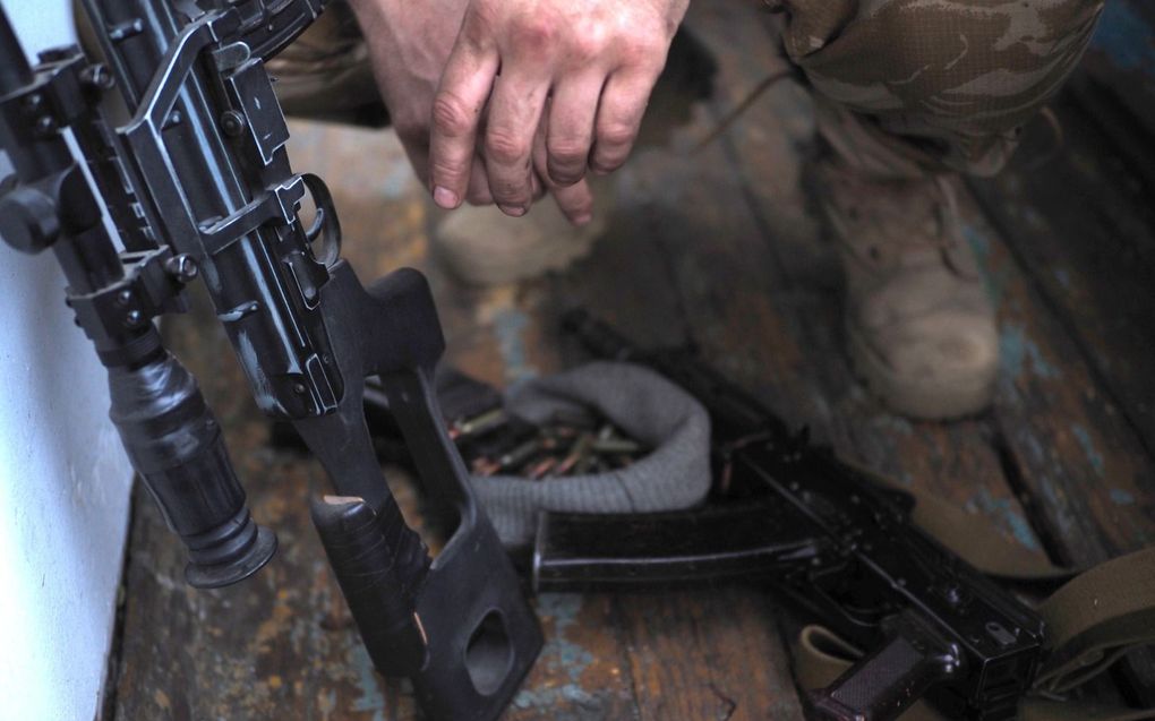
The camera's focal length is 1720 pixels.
From this vantage point, how far off is the trigger guard at [324, 222] (m)?

Roughly 1.08 m

Does the gap between the lens and the tan combat boot at [910, 294] exceed 3 m?

Nope

How far off is the spot at pixel [617, 73] from whoever took this picture (m)?

Roughly 1.07 m

When you look at this photo, can you tell me which of the two, the spot at pixel [978, 470] or the spot at pixel [810, 24], is positioned farther away from the camera that took it?

The spot at pixel [978, 470]

Taking depth into account, what's the distance between the trigger guard at [324, 222] and the tan combat boot at [910, 294] (m)?

Roughly 0.54 m

Range to the spot at pixel [806, 393] (m)?

Roughly 1.43 m

